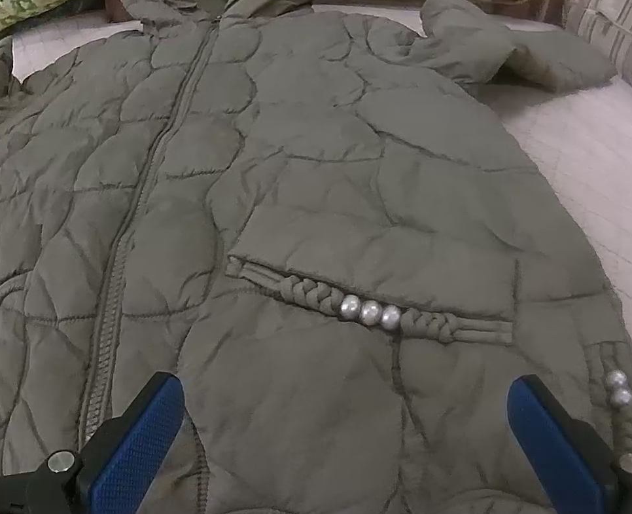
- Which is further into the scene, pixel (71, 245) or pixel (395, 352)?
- pixel (71, 245)
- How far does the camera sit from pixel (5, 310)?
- Looks like 175 mm.
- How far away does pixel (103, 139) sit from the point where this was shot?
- Maybe 277 mm.
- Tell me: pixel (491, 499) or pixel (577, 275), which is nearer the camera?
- Pixel (491, 499) sits closer.
